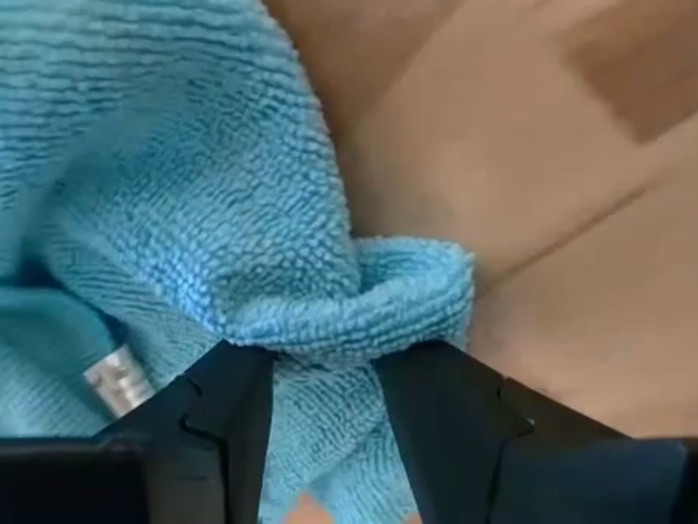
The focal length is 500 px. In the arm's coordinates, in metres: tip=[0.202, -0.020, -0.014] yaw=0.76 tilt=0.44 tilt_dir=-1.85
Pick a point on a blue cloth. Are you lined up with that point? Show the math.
Blue cloth: pixel (68, 198)
Spot straight below the gripper: (336, 337)
Gap right in the image ≈ -0.047 m
Gap up in the image ≈ 0.033 m
Image right, in the arm's axes = (cos(yaw), sin(yaw)) = (cos(0.76), sin(0.76)) = (0.725, 0.689)
Image up, in the arm's axes = (-sin(yaw), cos(yaw)) = (-0.689, 0.725)
Move = gap right × image right + gap up × image up = -0.047 × (0.725, 0.689) + 0.033 × (-0.689, 0.725) = (-0.057, -0.008) m
New position = tip + move = (0.202, -0.020) + (-0.057, -0.008) = (0.145, -0.028) m
Length of the move = √((-0.057)² + (-0.008)²) = 0.058 m
Lined up (within 0.02 m)? 0.058 ≥ 0.02, so no
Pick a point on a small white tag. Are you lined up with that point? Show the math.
Small white tag: pixel (118, 377)
Spot straight below the gripper: (336, 337)
Gap right in the image ≈ -0.044 m
Gap up in the image ≈ -0.010 m
Image right, in the arm's axes = (cos(yaw), sin(yaw)) = (cos(0.76), sin(0.76)) = (0.725, 0.689)
Image up, in the arm's axes = (-sin(yaw), cos(yaw)) = (-0.689, 0.725)
Move = gap right × image right + gap up × image up = -0.044 × (0.725, 0.689) + (-0.010) × (-0.689, 0.725) = (-0.025, -0.038) m
New position = tip + move = (0.202, -0.020) + (-0.025, -0.038) = (0.177, -0.058) m
Length of the move = √((-0.025)² + (-0.038)²) = 0.045 m
Lined up (within 0.02 m)? 0.045 ≥ 0.02, so no
